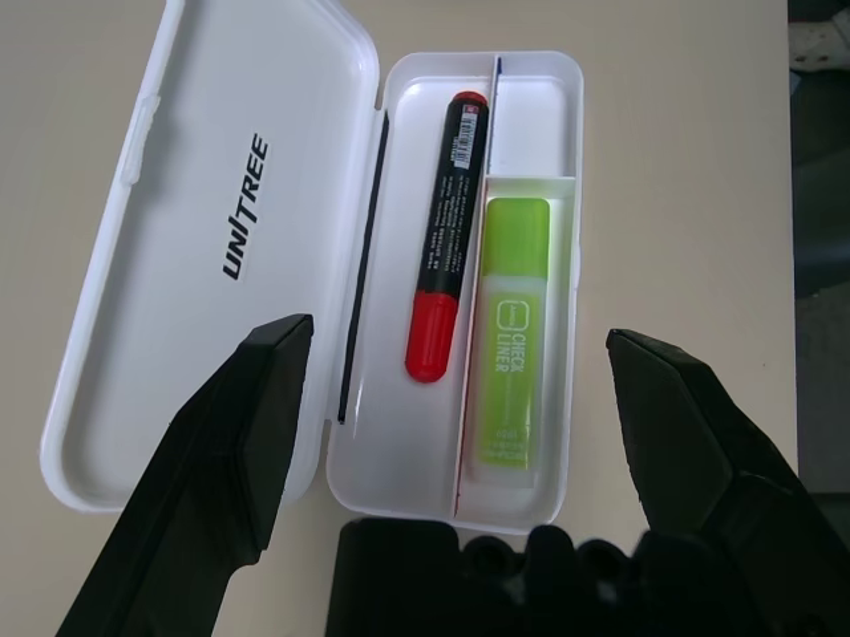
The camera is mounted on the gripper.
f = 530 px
**Length of the lime-green highlighter, in millimetres?**
approximately 112 millimeters

**Okay, and how long is the red marker, in millimetres?**
approximately 124 millimeters

**How wide do my fingers need to spread to hold the lime-green highlighter, in millimetres?**
approximately 25 millimeters

